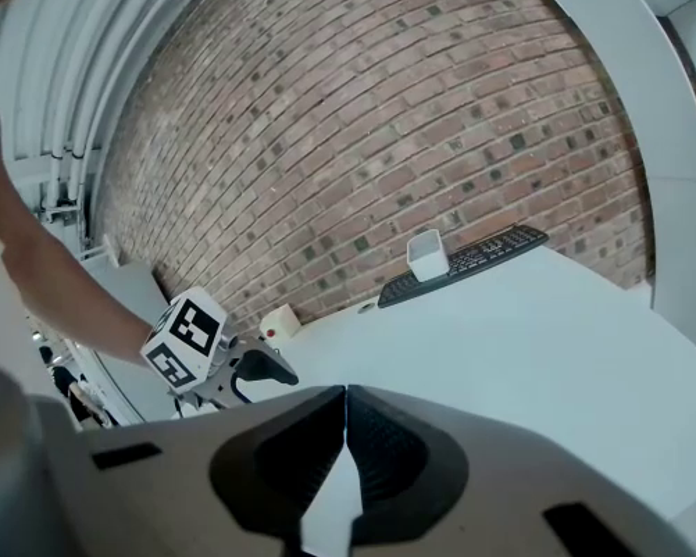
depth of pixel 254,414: 0.06 m.
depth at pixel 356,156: 0.57 m.
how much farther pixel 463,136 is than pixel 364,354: 0.07 m.
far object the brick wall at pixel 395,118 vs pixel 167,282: Pixel 167,282.
